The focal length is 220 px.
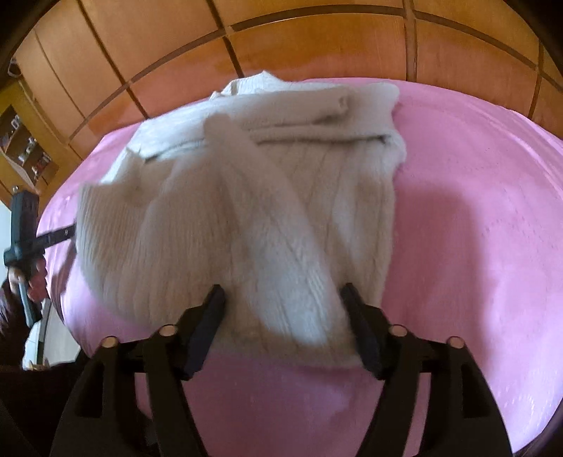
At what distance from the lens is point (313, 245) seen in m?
0.117

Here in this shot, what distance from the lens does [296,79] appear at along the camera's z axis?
15.43 inches

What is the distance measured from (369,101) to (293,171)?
14.0 cm

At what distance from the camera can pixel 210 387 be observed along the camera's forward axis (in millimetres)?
122

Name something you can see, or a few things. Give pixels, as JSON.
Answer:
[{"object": "cream knit sweater", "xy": [267, 217]}, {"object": "panelled wooden wall", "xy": [316, 46]}, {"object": "pink sheet", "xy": [475, 227]}]

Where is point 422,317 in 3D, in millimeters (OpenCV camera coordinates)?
(94, 55, 110)

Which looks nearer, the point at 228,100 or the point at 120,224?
the point at 120,224

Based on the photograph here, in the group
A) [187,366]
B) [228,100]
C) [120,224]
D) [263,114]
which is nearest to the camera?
[187,366]

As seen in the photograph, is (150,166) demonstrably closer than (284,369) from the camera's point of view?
No

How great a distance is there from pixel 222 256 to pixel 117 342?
0.091 meters

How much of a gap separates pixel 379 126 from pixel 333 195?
0.313 feet

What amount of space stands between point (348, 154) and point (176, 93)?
1.868ft

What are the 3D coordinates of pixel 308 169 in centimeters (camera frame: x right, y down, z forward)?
(2.5, -5.2, 17.0)

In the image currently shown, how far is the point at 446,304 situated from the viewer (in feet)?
0.355

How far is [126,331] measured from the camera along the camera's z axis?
15.5 centimetres

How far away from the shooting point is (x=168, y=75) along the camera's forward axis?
41.7cm

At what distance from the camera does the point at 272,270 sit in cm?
11.9

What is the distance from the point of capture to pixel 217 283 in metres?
0.136
